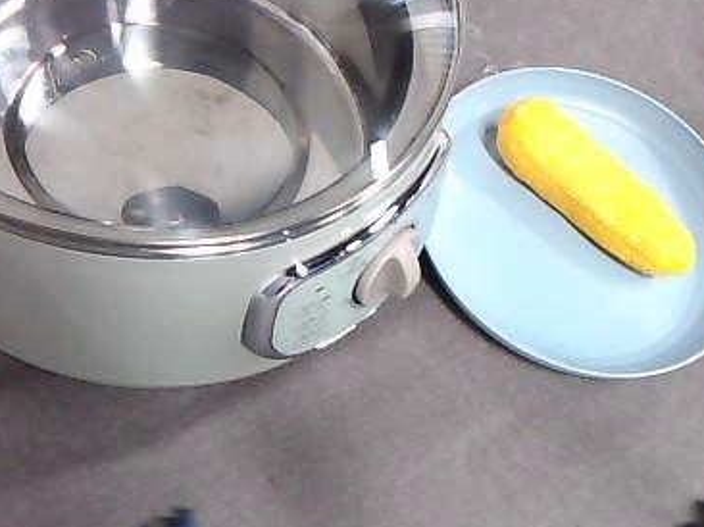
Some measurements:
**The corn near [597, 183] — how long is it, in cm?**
13.9 centimeters

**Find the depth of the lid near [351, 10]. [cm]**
40.8 centimeters

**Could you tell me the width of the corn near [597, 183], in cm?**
4.6 centimeters

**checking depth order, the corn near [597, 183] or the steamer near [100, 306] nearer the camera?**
The steamer

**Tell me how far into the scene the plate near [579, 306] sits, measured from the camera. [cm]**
47.5 centimeters

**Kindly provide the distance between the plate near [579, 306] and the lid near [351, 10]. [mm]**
191 millimeters

